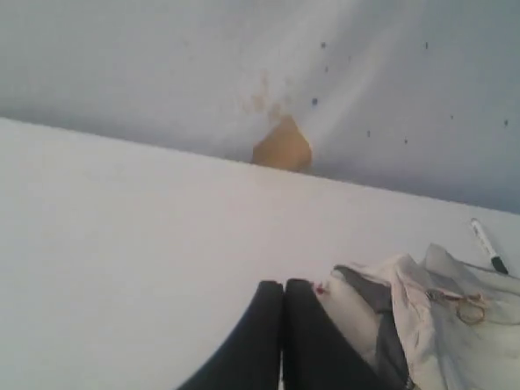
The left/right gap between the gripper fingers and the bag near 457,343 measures 15.8 centimeters right.
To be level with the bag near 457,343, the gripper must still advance 22.0 centimeters.
